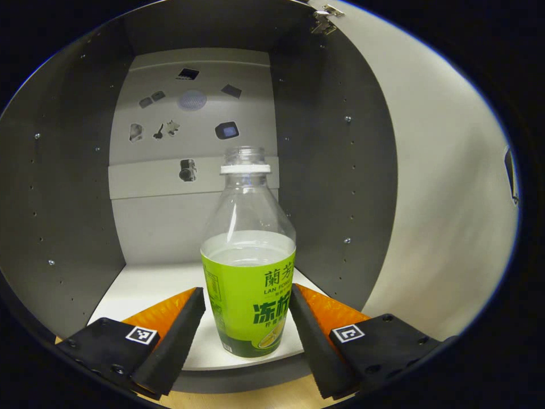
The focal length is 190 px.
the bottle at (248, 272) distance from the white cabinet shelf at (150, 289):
24.4cm
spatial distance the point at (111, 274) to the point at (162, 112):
36.5cm
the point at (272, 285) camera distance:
9.5cm
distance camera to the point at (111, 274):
19.8cm
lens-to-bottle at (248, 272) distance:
8.8cm
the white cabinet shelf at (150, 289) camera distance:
21.0cm
